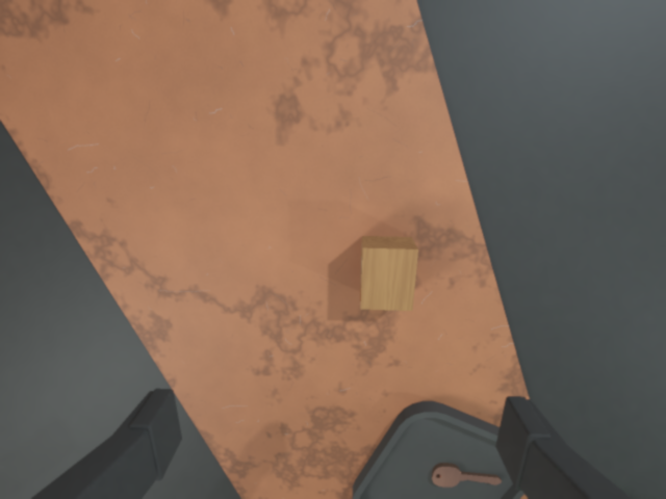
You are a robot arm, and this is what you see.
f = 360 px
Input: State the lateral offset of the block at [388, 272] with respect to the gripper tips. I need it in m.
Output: right by 0.027
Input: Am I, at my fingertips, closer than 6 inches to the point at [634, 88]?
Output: no
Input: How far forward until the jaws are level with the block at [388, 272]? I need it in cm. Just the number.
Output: 8.8
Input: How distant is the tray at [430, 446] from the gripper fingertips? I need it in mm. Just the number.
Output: 179
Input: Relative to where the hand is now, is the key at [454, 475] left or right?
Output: right
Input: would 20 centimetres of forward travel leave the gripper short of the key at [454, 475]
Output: no
